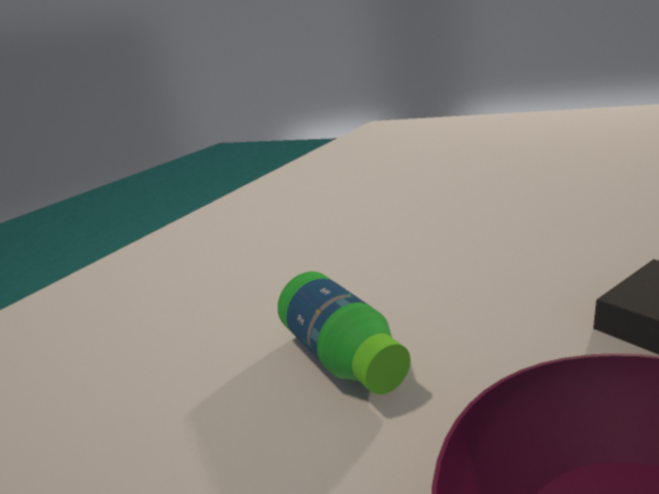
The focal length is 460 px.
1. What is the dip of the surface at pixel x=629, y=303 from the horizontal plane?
0°
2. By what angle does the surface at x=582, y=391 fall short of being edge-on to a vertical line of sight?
32°
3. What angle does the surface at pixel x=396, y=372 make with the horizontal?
90°
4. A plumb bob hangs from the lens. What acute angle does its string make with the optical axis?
66°
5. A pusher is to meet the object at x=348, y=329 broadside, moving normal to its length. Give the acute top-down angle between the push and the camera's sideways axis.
27°
